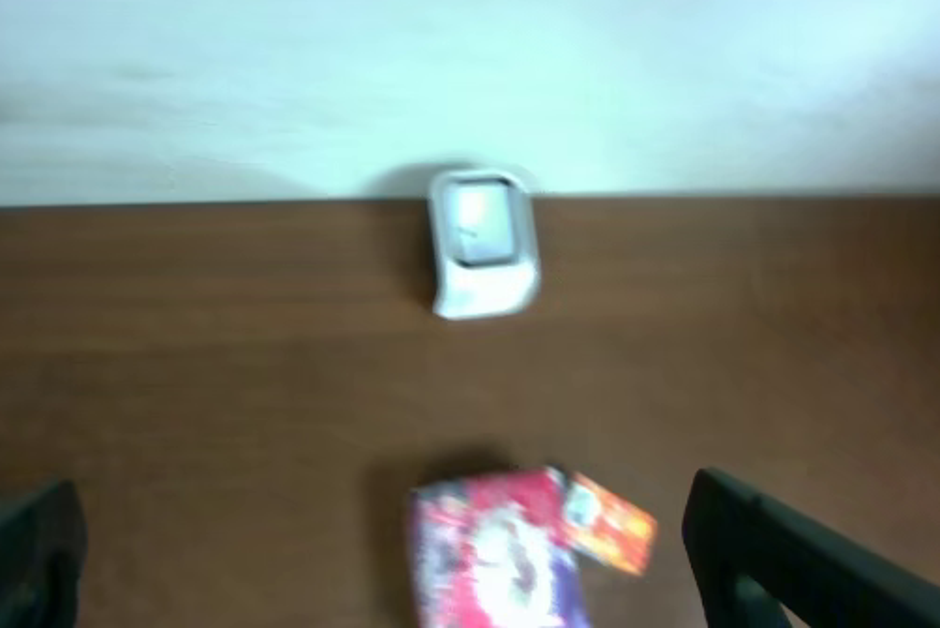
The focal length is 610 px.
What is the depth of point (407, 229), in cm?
63.7
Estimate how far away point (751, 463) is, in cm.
59.2
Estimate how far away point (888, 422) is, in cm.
63.9
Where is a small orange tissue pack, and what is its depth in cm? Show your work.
Location: (609, 525)
Endpoints: (592, 556), (619, 498)
Span in the image = √((619 − 592)² + (556 − 498)²) = 64 px
Physical span ≈ 5.4 cm
Depth = focal length × physical span / span in the image = 610 × 5.4 / 64 = 51.5 cm
